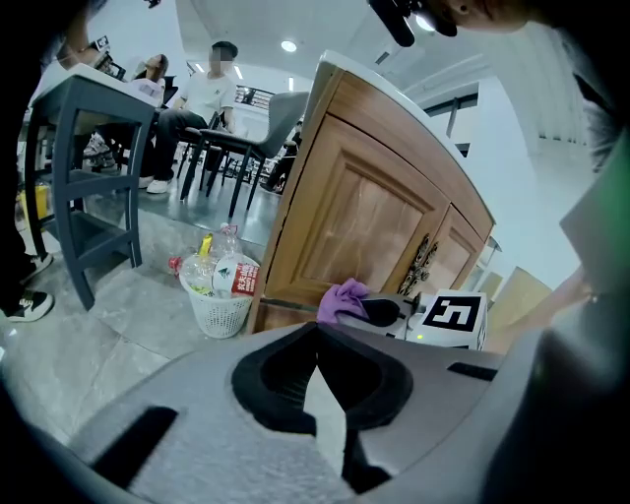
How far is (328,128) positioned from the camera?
155 mm

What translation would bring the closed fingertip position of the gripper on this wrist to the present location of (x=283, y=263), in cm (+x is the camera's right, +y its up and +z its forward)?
(-5.4, 3.3, 10.9)

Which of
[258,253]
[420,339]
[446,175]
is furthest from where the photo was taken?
[258,253]

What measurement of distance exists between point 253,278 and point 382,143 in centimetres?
38.6

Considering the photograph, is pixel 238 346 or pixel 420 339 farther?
pixel 420 339

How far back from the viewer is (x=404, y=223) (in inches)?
9.31

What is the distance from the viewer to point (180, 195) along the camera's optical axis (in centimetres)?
74.5

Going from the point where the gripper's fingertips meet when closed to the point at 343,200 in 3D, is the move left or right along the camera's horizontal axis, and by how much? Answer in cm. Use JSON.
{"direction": "right", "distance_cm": 3.2}

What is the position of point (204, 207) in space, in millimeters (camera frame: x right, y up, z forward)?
(-660, 255, 750)

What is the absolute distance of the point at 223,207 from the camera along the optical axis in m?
0.879

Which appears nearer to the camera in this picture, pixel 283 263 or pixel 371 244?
pixel 283 263

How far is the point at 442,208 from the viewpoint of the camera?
0.748ft

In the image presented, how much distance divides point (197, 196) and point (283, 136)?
0.737 m

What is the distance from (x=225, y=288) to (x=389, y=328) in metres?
0.371

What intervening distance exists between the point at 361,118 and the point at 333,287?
253 mm

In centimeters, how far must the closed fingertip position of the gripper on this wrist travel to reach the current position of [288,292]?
14.3

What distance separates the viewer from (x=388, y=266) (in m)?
0.267

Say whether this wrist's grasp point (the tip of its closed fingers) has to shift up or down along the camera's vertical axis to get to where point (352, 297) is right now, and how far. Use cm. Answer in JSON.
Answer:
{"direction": "down", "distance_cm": 2.2}

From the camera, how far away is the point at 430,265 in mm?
283

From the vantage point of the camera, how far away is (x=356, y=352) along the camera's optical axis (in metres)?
0.066

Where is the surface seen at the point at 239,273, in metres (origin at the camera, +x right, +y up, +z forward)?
(-0.193, -0.060, 0.355)

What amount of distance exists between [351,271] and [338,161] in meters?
0.176

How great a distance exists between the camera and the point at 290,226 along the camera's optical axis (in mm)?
199

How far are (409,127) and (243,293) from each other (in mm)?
484

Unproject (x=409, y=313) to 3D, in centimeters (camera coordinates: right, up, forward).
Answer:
(13.1, -8.9, 17.8)

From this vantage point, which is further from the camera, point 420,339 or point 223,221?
point 223,221

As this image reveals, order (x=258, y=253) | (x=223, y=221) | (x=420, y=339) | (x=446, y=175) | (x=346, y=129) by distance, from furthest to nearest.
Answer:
(x=223, y=221), (x=258, y=253), (x=446, y=175), (x=346, y=129), (x=420, y=339)
